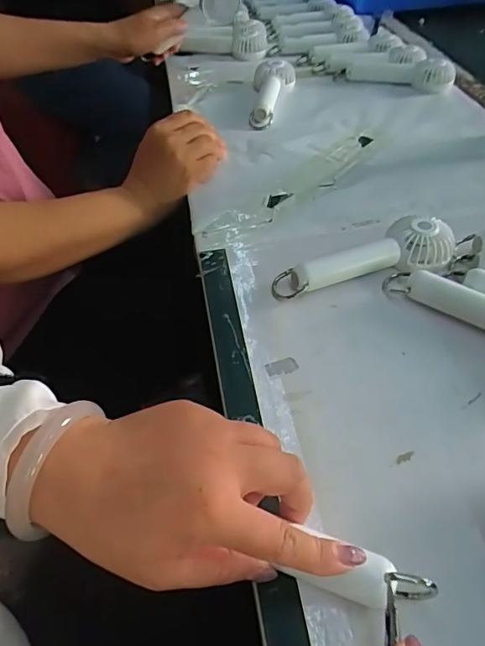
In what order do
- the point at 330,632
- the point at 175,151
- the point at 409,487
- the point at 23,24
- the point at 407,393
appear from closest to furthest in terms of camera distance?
1. the point at 330,632
2. the point at 409,487
3. the point at 407,393
4. the point at 175,151
5. the point at 23,24

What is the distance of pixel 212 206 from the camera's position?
491 millimetres

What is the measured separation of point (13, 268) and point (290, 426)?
27.5 cm

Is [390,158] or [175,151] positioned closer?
[175,151]

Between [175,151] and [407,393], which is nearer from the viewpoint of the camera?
[407,393]

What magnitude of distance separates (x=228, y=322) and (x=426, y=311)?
6.37 inches

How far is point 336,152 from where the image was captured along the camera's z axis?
56.1 centimetres

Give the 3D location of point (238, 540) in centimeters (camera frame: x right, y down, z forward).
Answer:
(-0.2, 9.7, 21.2)

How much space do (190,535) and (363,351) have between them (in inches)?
8.10

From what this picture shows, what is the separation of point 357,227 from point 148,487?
1.127ft

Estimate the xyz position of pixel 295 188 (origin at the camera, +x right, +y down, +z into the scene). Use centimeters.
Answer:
(5.8, -14.5, 51.5)

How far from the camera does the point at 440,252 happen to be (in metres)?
0.408

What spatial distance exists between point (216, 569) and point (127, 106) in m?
1.138

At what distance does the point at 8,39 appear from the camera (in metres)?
0.651

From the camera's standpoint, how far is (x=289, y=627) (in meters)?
0.242

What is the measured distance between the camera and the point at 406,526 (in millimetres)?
277

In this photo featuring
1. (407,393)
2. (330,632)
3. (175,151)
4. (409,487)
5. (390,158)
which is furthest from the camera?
(390,158)

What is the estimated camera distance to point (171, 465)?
0.710 feet

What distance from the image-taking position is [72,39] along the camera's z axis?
25.57 inches

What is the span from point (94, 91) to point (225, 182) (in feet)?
2.367

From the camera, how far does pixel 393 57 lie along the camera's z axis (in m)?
0.714

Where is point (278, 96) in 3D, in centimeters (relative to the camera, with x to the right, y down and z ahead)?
(4.9, -31.2, 65.5)

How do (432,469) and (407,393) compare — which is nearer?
(432,469)
